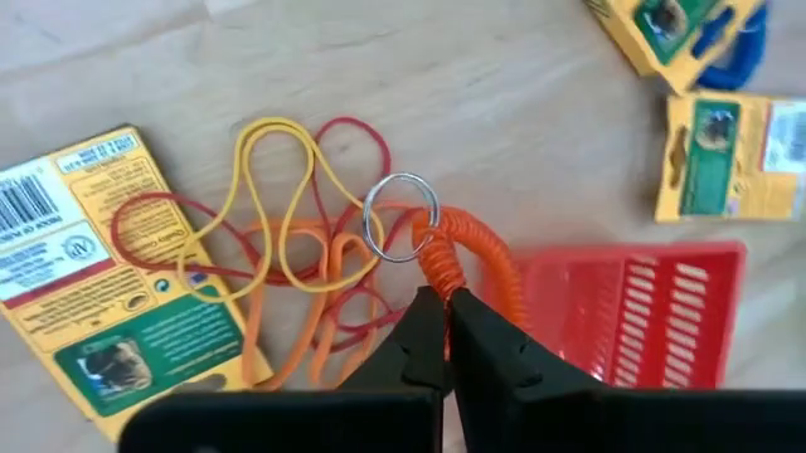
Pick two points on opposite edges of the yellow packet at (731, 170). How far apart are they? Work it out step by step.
True size ~ 7.1 cm
Endpoints: (731, 93), (731, 218)
Apparent size = 218 - 93 = 125 px
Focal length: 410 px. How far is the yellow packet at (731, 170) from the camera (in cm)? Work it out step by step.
Depth = focal length * true size / apparent size = 410 * 7.1 / 125 = 23.3 cm
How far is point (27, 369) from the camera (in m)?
0.159
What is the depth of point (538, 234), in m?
0.215
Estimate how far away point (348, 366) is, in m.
0.199
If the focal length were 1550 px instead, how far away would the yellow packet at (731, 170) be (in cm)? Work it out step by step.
Depth = focal length * true size / apparent size = 1550 * 7.1 / 125 = 88.0 cm
